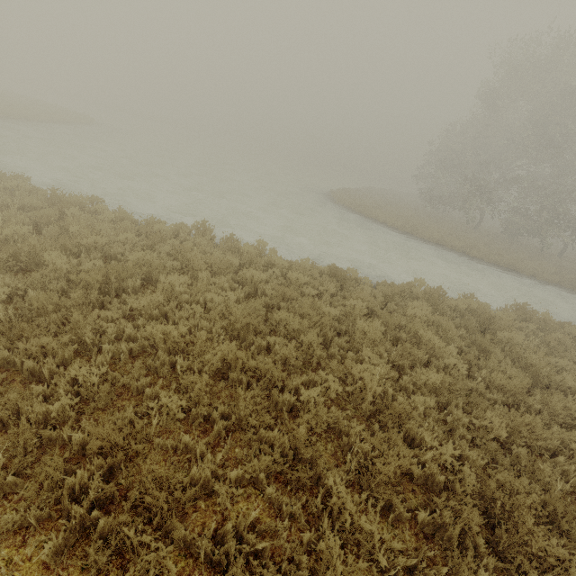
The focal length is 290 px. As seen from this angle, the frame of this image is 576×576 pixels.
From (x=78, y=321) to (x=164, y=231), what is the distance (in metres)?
5.07

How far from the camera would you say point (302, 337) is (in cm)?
575

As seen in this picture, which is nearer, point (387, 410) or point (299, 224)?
point (387, 410)

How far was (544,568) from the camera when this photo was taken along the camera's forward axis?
3391mm

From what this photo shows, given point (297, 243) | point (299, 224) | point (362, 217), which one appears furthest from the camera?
point (362, 217)

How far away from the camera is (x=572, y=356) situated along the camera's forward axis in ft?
29.0

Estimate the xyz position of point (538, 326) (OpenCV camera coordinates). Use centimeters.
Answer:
(917, 140, 1053)

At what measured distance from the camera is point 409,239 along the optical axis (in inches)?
785

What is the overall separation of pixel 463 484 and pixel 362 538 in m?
1.90

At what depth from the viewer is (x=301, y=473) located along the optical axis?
3.57m

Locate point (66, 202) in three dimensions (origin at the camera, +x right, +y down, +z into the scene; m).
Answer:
(-6.64, -2.54, 8.62)

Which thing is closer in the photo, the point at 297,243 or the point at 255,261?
the point at 255,261

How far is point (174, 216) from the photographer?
1262cm

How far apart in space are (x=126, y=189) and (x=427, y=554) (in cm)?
1711

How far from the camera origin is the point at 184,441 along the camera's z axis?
12.3 ft

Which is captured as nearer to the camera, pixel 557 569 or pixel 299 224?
pixel 557 569

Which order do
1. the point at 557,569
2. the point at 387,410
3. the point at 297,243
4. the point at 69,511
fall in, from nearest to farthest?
the point at 69,511 → the point at 557,569 → the point at 387,410 → the point at 297,243

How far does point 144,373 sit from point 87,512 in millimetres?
1854

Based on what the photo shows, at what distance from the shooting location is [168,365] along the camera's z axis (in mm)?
4688

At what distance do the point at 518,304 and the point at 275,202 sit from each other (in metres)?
15.1

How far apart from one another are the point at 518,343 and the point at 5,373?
36.7 feet
